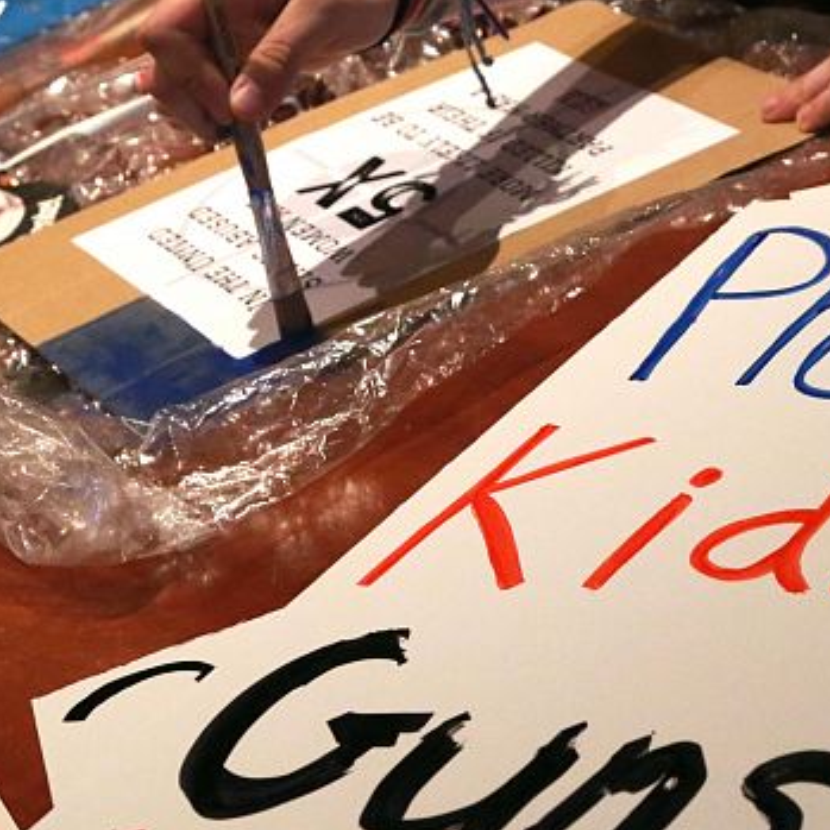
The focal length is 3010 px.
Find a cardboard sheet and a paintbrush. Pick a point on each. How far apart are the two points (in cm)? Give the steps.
Cardboard sheet: at (374, 203), depth ≈ 120.1 cm
Paintbrush: at (243, 131), depth ≈ 112.2 cm
Offset across the image ≈ 4.5 cm
Depth offset = 120.1 − 112.2 = 7.9 cm
Straight-line distance = √(offset across the image² + depth offset²) = √(4.5² + 7.9²) = 9.1 cm
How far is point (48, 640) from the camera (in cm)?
96.9
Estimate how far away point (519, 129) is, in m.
1.25
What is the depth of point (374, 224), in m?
1.19
